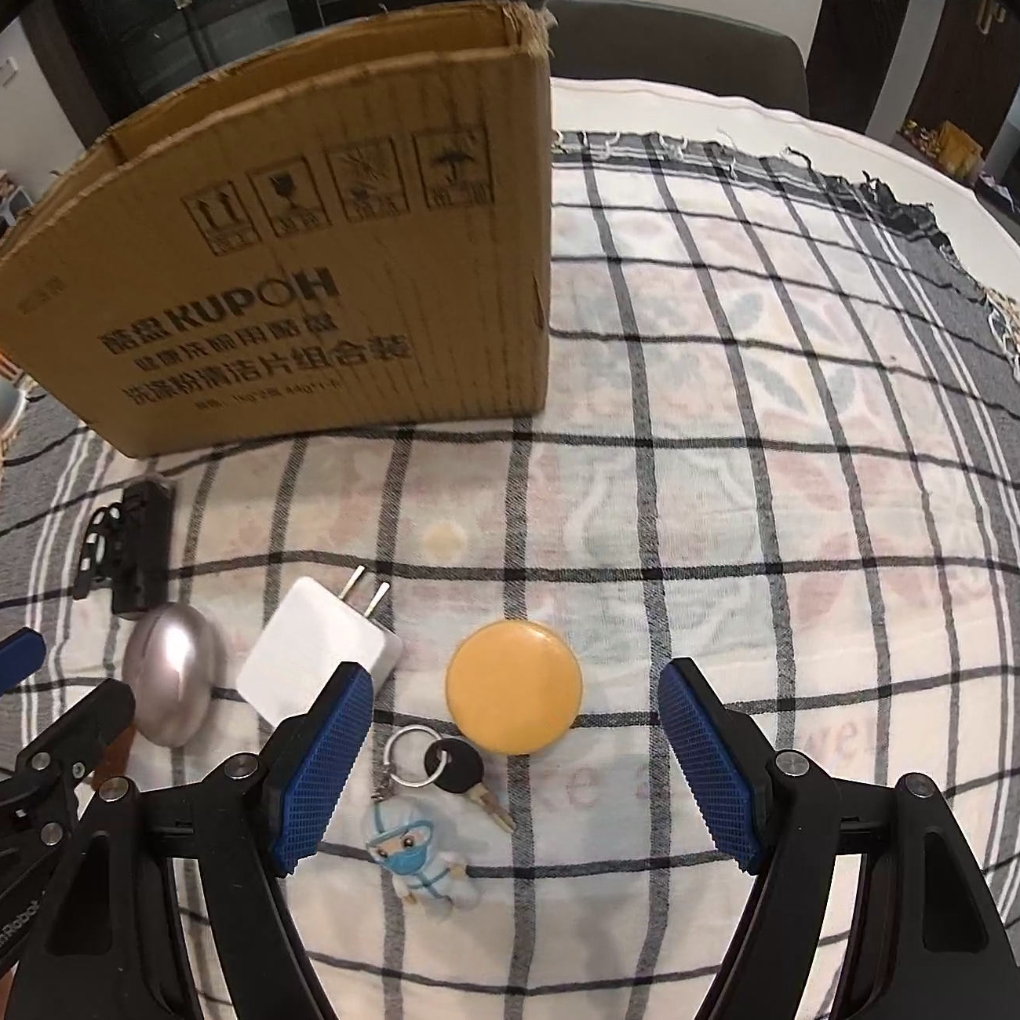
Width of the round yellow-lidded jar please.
Something like 4.0 cm.
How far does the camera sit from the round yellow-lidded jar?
Looks like 13.3 cm.
